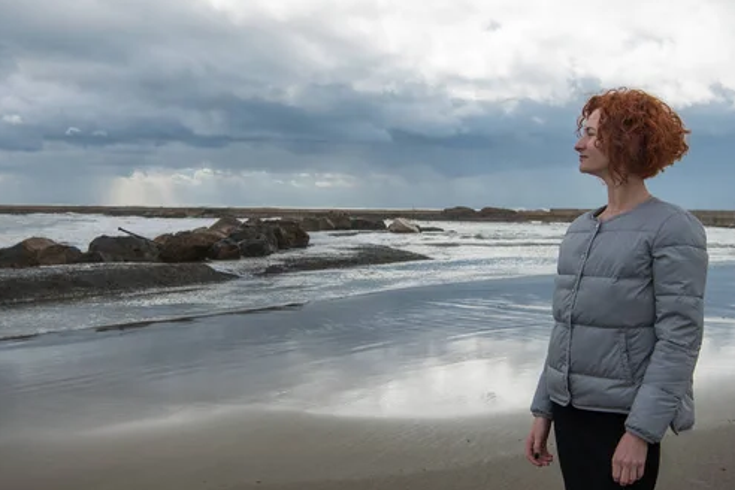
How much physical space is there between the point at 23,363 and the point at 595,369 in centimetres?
768

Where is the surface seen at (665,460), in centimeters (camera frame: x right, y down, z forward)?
(195, 141, 473)

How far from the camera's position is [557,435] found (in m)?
2.71

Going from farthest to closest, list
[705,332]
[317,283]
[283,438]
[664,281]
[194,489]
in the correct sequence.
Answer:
[317,283], [705,332], [283,438], [194,489], [664,281]

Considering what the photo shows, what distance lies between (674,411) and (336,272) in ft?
59.6

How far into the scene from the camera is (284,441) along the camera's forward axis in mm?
5416

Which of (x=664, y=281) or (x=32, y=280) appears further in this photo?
(x=32, y=280)

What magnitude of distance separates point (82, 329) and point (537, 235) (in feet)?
128

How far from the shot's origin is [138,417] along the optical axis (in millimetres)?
6107

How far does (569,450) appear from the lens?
268cm

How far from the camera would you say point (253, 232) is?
27608mm

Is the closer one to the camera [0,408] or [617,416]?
[617,416]

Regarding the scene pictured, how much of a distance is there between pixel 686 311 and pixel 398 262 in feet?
72.2

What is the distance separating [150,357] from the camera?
867 cm

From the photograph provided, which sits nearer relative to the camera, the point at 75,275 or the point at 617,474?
the point at 617,474

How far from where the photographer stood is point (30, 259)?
62.7 feet

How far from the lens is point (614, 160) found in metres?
2.58

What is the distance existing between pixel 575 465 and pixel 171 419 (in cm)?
417

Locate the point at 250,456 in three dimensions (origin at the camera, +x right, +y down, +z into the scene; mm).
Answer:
(-809, 1461, 5073)

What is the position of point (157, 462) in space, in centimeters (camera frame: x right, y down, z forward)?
(-141, 147, 497)

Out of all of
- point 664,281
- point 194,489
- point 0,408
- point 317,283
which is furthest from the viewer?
point 317,283

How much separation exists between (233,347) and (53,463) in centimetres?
430

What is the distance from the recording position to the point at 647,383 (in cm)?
240
